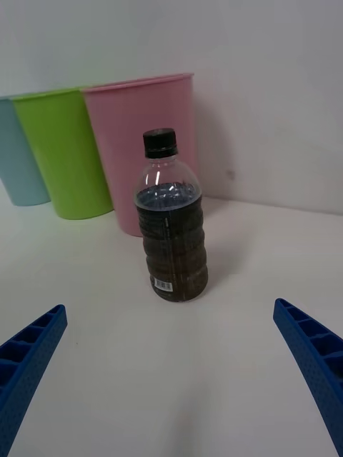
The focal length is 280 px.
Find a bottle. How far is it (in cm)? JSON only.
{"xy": [168, 202], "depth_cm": 26.2}
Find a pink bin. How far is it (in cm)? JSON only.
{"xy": [119, 119], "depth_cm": 35.2}
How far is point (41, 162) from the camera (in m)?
0.48
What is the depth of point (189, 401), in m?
0.22
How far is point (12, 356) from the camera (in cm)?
10.9
